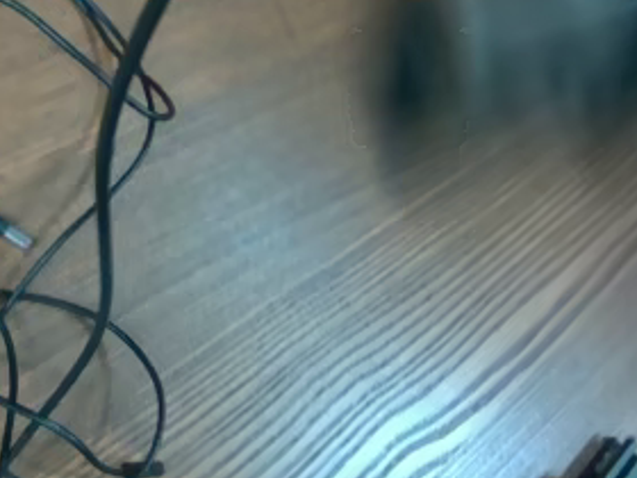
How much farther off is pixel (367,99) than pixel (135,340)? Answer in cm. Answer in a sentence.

Along the optical axis, pixel (367,99) is offset behind pixel (135,340) by 13 cm.

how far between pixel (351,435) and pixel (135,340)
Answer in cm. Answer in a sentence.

Pixel (351,435) and pixel (135,340) sit about 15 cm from each other.

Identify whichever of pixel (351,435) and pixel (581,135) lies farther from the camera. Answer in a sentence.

Of pixel (351,435) and pixel (581,135), the one sitting further away is pixel (581,135).

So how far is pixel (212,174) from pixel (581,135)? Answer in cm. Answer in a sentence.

The estimated distance from pixel (581,135) to pixel (212,174) is 34 cm.

